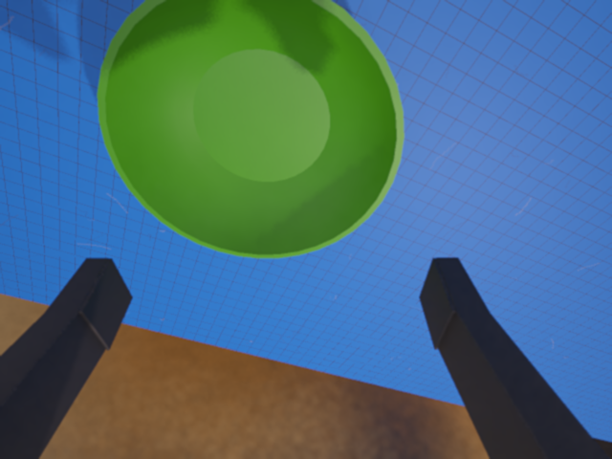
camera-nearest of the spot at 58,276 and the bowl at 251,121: the bowl at 251,121
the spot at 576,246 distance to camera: 23.1 cm
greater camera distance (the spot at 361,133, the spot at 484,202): the spot at 484,202
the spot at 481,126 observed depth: 18.0 cm
